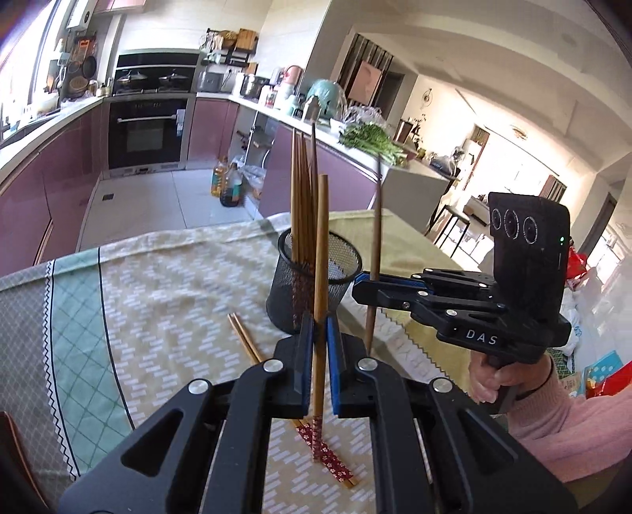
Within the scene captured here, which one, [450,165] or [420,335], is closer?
[420,335]

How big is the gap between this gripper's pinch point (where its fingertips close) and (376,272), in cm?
6.6

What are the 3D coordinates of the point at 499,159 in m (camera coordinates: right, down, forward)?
(4.883, -2.599, 4.831)

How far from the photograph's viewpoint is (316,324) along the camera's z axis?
0.12 m

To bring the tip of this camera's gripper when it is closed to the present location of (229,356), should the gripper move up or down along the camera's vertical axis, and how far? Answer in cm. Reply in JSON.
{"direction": "down", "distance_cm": 6.6}

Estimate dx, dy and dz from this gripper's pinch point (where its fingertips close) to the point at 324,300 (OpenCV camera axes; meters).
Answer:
(0.004, -0.010, 0.004)

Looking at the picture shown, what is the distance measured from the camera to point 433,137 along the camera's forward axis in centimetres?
468.8

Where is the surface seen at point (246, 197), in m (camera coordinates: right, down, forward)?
(-0.555, -0.451, 1.788)

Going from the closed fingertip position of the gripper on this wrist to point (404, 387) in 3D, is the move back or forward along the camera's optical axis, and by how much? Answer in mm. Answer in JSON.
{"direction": "back", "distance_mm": 65}

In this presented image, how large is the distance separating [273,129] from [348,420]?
1.60 metres

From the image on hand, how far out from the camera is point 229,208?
176.3cm

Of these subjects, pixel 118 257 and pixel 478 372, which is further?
pixel 118 257

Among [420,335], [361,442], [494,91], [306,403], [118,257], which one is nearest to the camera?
[306,403]

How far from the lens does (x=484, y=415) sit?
4.7 cm

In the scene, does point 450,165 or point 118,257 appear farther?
point 450,165

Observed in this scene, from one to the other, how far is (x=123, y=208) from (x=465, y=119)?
734.2 centimetres

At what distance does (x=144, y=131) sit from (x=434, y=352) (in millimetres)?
2444

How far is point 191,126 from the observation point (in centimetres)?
179.2

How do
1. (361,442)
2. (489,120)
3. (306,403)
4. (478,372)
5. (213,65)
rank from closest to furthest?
(306,403)
(478,372)
(361,442)
(213,65)
(489,120)

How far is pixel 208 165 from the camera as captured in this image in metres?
2.18

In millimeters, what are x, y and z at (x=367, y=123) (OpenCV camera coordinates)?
(213, -569, 927)

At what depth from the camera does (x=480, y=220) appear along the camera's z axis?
4008 mm

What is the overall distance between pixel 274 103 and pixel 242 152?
0.47 metres

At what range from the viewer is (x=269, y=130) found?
1.47 metres

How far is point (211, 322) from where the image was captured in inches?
9.48

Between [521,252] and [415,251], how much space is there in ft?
1.27

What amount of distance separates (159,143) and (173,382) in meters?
2.33
